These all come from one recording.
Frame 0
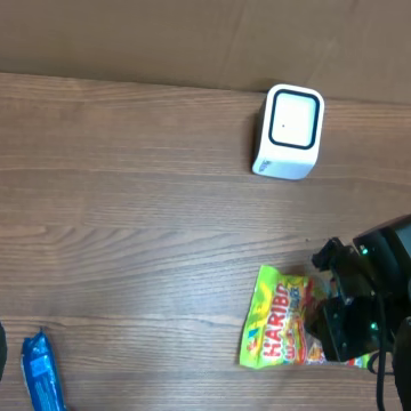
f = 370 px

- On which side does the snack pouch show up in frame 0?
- Right.
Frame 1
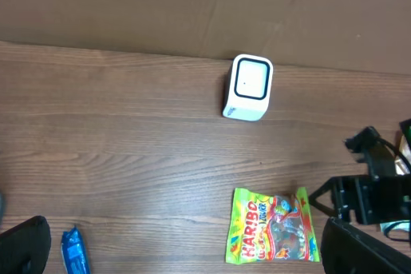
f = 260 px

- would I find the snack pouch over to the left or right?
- Right.
